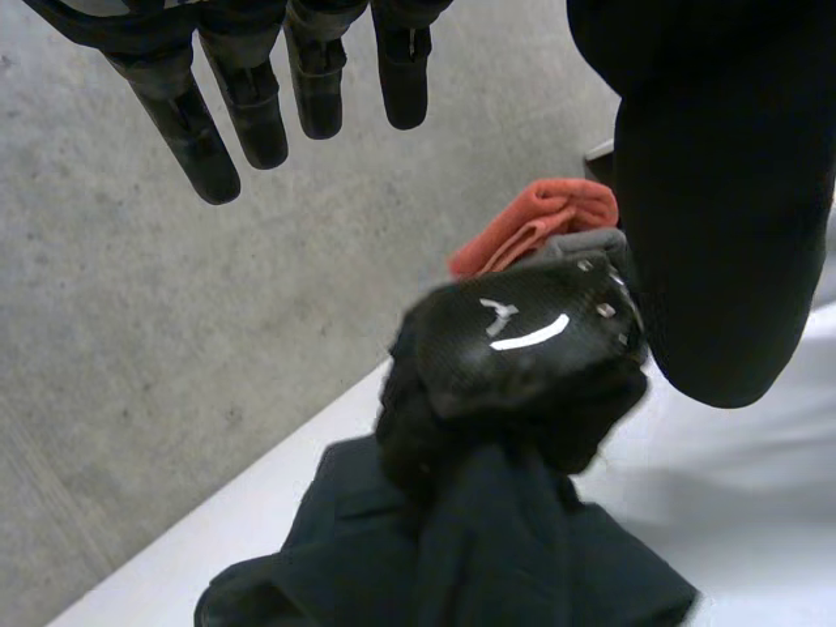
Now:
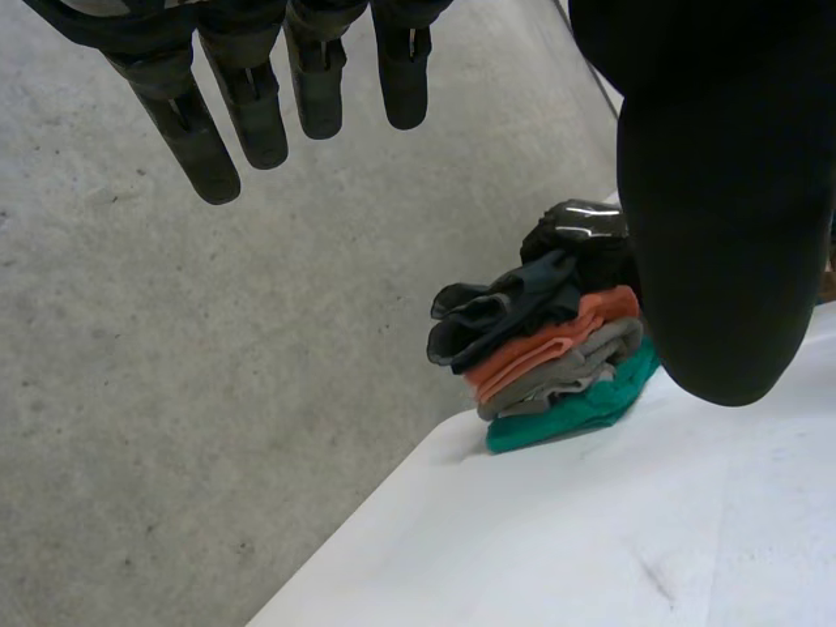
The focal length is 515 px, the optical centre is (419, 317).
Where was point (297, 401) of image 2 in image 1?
[291, 289]
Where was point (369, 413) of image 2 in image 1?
[359, 309]
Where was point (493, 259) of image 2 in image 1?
[498, 178]
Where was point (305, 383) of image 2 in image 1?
[300, 273]
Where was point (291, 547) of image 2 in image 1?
[276, 421]
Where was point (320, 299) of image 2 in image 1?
[321, 193]
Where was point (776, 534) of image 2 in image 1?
[712, 425]
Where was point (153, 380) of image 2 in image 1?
[153, 250]
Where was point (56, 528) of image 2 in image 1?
[60, 373]
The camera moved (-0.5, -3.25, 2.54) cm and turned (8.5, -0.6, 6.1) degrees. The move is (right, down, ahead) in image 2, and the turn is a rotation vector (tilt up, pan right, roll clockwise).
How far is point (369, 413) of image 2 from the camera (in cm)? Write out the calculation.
In image 1: (359, 309)
Lens distortion: small
Corrected for the turn = (359, 309) rotated by (-8.5, 0.6, -6.1) degrees = (367, 392)
Shift in y = 392 − 413 = -21 px
Pixels from centre = 392 − 317 = 75 px
Depth = (focal length × move down − pixels from centre × move ahead) ÷ shift = (515 × (-3.25) − 75 × 2.54) ÷ (-21) = (-1673.75 − 190.5) ÷ (-21) = -1864.25 ÷ (-21) = 88.8 cm
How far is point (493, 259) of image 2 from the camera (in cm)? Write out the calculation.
In image 1: (498, 178)
Lens distortion: small
Corrected for the turn = (498, 178) rotated by (-8.5, 0.6, -6.1) degrees = (490, 250)
Shift in y = 250 − 259 = -9 px, too small to triangulate
Estimated depth ≈ 130.5 cm
